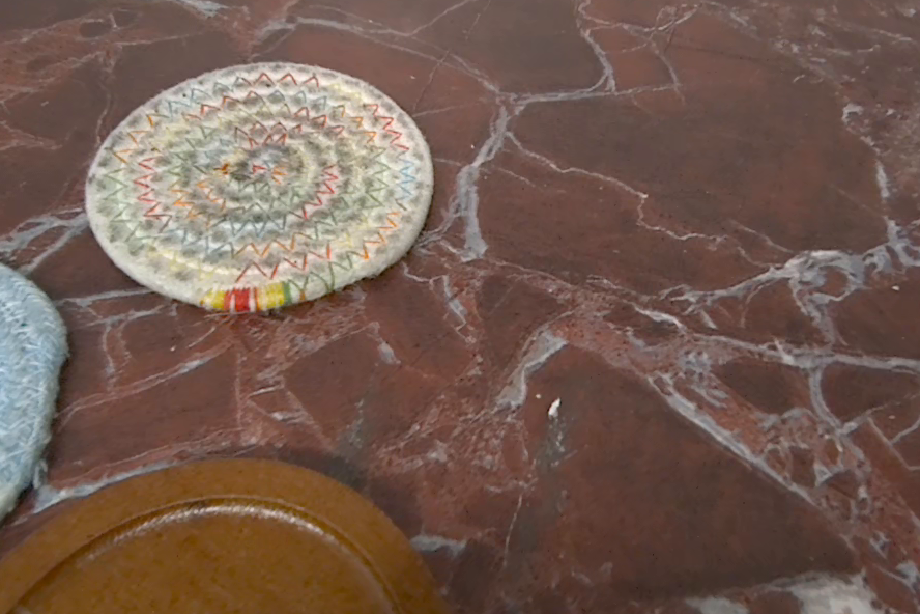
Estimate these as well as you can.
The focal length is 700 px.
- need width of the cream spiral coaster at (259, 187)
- roughly 10.5 cm
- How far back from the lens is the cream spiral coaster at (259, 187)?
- roughly 22.8 cm
